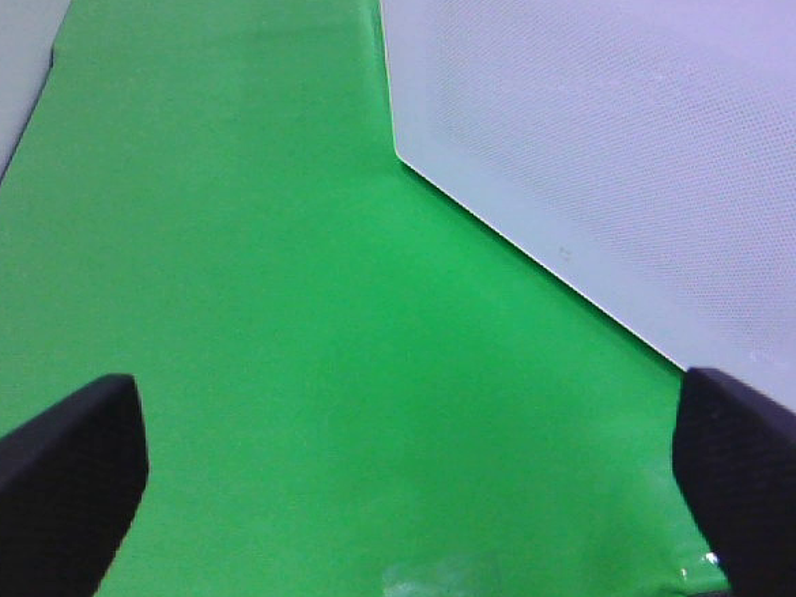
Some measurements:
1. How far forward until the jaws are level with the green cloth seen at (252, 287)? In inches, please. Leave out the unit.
13.4
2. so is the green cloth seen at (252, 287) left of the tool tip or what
yes
